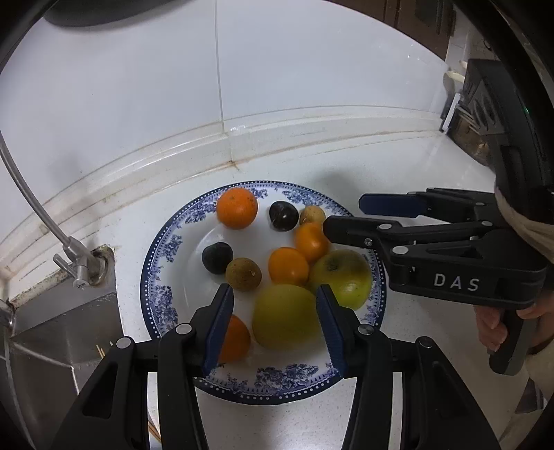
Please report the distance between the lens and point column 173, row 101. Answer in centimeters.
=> around 18.7 centimeters
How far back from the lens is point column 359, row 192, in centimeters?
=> around 25.7 centimeters
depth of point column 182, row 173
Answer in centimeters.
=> around 25.3 centimeters
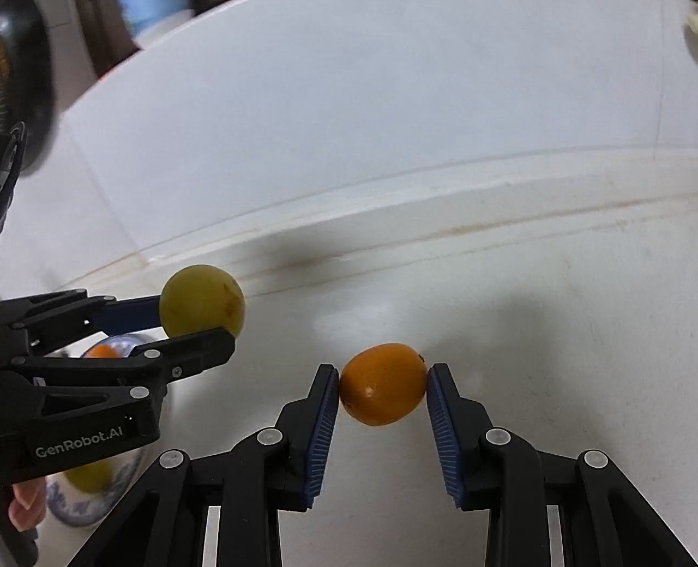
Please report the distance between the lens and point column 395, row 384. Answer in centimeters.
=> around 11.5 centimeters
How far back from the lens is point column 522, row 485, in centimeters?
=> around 5.7 centimeters
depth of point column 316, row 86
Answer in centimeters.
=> around 23.1 centimeters
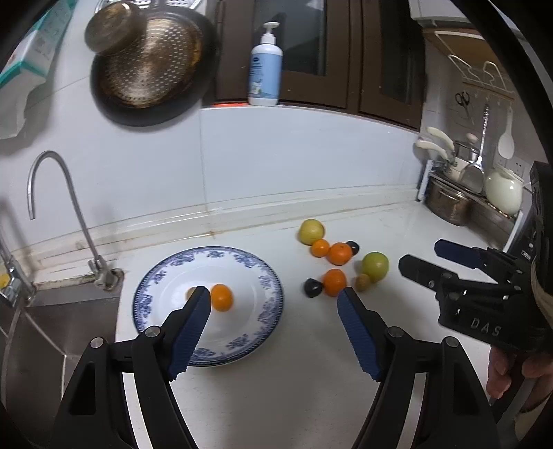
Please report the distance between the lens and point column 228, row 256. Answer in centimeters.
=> around 35.1 centimeters
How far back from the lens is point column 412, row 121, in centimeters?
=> around 56.3 centimeters
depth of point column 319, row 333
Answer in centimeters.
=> around 24.4 centimeters
